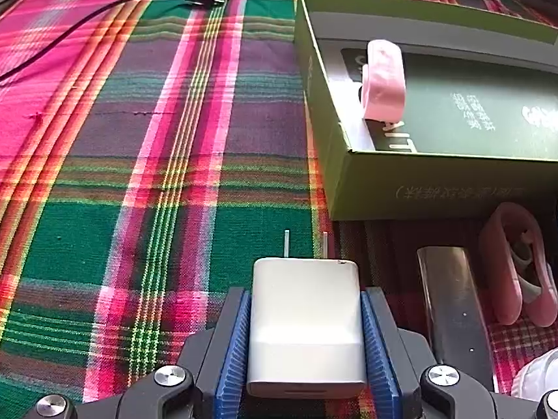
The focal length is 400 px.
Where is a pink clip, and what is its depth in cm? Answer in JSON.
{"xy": [386, 79], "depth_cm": 17.7}
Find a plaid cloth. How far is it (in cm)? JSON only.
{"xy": [75, 210], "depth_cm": 14.4}
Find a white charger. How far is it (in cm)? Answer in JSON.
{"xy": [306, 320], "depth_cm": 10.7}
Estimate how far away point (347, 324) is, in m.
0.107
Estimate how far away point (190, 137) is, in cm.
17.6
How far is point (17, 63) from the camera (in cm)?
20.9
